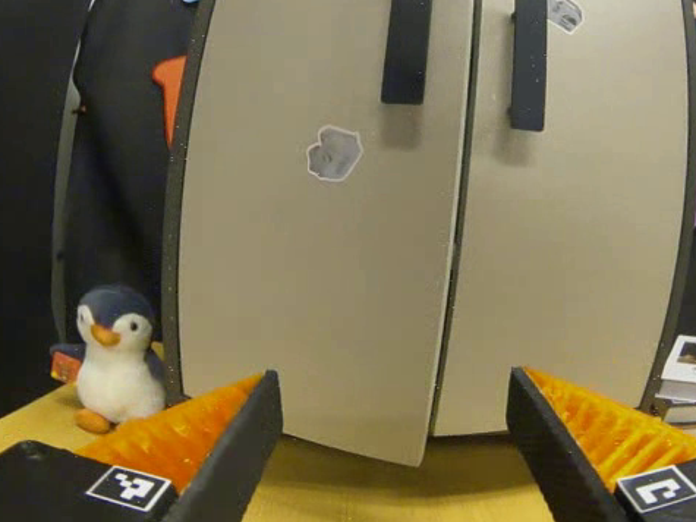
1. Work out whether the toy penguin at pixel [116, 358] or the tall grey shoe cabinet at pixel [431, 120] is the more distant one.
The toy penguin.
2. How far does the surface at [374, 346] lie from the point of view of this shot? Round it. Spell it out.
Thirty-five centimetres.
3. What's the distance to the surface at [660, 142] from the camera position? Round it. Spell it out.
Thirty-three centimetres.
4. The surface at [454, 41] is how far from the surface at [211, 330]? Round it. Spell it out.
Thirty-four centimetres.
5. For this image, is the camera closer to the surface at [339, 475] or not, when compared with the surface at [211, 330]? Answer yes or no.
No.
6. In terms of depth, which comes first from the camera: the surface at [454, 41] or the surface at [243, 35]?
The surface at [454, 41].
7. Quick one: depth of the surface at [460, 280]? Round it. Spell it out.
Thirty-three centimetres.
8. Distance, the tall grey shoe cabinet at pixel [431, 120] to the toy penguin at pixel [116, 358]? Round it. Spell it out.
Forty-five centimetres.
